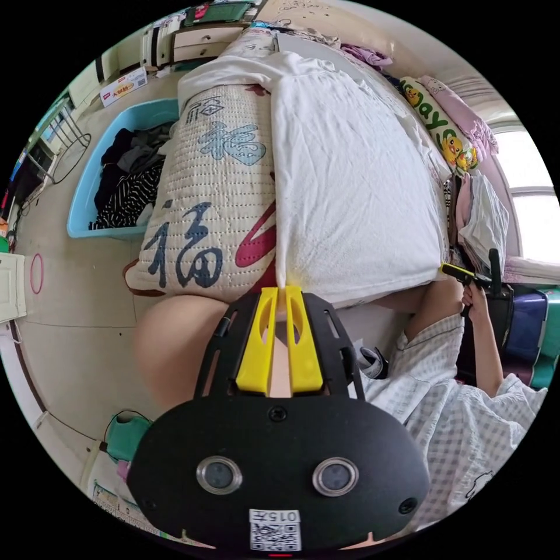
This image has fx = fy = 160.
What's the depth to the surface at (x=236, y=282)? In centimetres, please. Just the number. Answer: 15.0
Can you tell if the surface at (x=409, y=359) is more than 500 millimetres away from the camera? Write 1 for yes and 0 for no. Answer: 0
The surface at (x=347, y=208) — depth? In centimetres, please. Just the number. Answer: 16.7
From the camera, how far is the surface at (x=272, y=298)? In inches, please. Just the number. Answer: 4.4
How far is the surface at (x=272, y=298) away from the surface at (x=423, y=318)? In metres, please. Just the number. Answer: 0.456
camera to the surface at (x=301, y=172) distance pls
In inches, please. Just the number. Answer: 5.7
